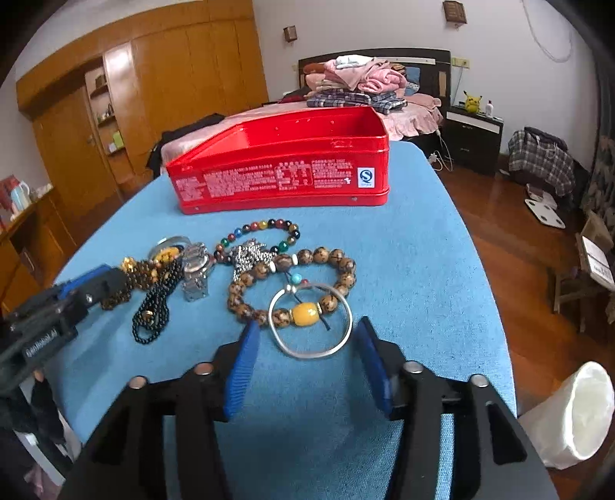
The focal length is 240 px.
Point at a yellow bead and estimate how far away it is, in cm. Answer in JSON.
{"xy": [304, 313], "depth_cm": 12.9}
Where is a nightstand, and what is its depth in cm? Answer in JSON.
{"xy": [472, 136], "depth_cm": 127.2}
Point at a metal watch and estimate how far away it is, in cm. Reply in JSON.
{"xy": [199, 262], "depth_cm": 17.2}
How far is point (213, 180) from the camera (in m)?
0.222
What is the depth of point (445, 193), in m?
0.224
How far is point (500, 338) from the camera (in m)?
0.100
